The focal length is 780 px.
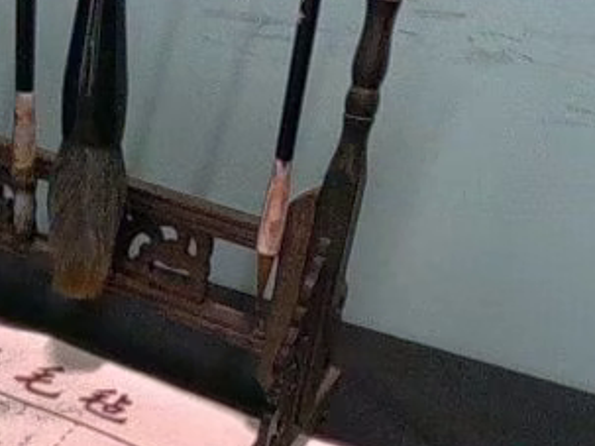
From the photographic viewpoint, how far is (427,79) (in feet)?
1.34

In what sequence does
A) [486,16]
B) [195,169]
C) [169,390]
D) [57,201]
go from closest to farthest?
[57,201]
[169,390]
[486,16]
[195,169]

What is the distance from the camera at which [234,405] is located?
0.36m

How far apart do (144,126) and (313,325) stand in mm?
210

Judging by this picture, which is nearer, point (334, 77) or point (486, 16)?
point (486, 16)

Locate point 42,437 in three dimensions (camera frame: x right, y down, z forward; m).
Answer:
(-0.111, 0.093, 0.322)

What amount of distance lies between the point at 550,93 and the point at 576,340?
0.13m

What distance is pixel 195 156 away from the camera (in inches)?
18.06

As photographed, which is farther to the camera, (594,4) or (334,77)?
(334,77)

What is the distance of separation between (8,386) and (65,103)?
0.457 ft

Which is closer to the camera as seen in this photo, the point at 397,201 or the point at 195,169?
the point at 397,201

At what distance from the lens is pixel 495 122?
40.5 centimetres

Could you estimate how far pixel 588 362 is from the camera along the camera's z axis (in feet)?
1.40

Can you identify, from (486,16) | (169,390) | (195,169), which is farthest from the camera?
(195,169)

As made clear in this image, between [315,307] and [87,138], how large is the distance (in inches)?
4.31

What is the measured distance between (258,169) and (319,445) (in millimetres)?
169

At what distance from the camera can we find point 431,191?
42.5 centimetres

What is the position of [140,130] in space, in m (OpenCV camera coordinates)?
(-0.094, -0.054, 0.464)

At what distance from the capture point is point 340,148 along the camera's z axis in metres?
0.29

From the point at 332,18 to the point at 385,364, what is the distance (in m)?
0.18

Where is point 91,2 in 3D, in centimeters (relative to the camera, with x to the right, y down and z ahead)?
(-7.6, -8.0, 28.9)

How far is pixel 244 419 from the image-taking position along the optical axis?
356 millimetres

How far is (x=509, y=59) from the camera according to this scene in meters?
0.40
